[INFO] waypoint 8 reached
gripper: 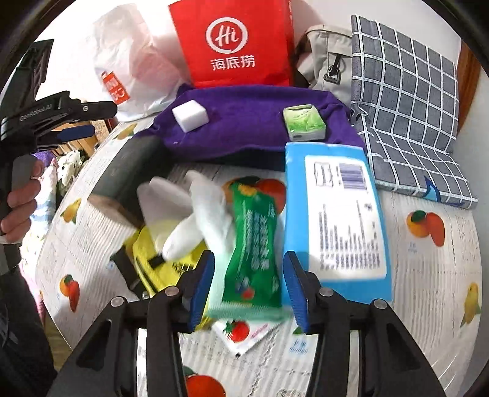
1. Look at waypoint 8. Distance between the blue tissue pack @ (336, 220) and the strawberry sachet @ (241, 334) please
about 12.6 centimetres
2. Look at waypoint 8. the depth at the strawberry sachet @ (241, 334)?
about 13.8 centimetres
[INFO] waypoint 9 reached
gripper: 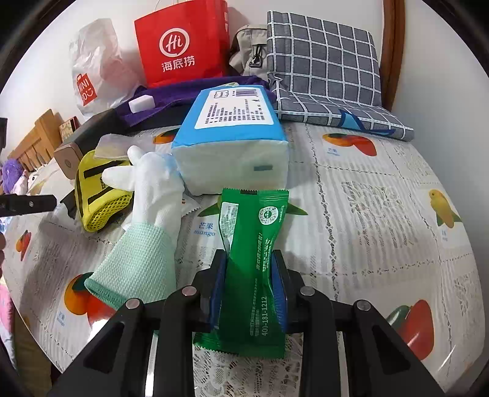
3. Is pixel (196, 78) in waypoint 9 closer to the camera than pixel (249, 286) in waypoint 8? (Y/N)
N
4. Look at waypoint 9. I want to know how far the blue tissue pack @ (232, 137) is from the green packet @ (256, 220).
about 6.1 centimetres
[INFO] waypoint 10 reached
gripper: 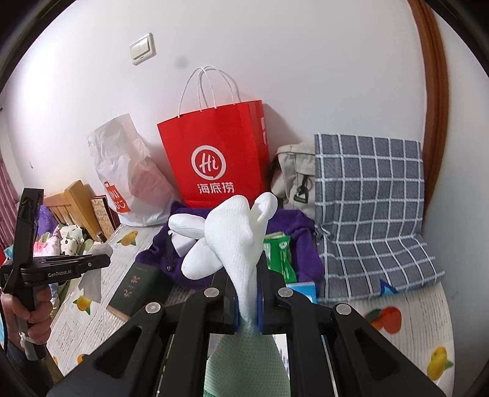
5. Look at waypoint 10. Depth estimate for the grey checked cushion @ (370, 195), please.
about 30.7 centimetres
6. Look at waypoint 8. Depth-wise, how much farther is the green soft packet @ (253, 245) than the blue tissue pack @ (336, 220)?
about 3.0 centimetres
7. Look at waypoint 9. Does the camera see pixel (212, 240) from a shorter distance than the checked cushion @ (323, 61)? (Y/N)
Y
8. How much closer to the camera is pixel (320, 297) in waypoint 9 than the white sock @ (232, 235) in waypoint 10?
3.7 centimetres
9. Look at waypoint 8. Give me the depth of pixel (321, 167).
about 16.2 centimetres
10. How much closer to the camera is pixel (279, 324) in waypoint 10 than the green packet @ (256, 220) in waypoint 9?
6.7 centimetres
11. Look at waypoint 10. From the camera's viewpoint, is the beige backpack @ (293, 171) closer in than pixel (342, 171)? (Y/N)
N
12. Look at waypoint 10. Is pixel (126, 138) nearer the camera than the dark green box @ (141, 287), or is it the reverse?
the dark green box @ (141, 287)
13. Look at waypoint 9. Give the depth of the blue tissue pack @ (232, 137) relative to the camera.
about 12.8 centimetres
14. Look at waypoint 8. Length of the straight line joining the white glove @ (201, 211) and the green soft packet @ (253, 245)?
about 5.6 centimetres
